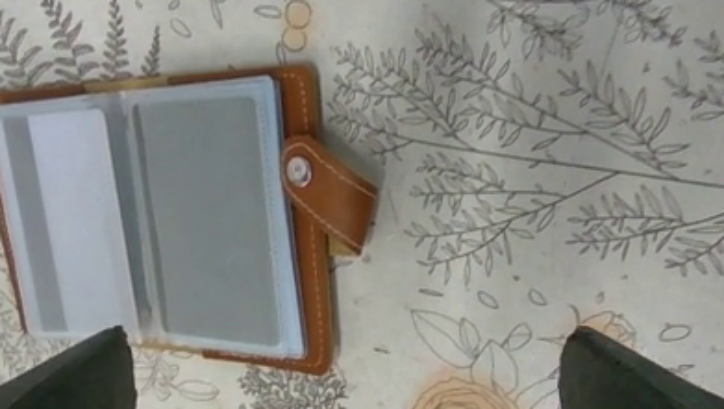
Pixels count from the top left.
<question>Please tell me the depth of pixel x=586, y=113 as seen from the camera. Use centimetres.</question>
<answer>22.4</answer>
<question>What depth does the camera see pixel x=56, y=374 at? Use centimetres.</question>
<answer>11.3</answer>
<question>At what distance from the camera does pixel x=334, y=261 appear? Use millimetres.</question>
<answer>270</answer>
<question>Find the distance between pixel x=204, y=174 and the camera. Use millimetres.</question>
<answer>275</answer>
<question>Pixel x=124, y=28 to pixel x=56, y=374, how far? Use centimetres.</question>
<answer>20.5</answer>
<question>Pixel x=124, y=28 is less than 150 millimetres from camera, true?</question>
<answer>nope</answer>
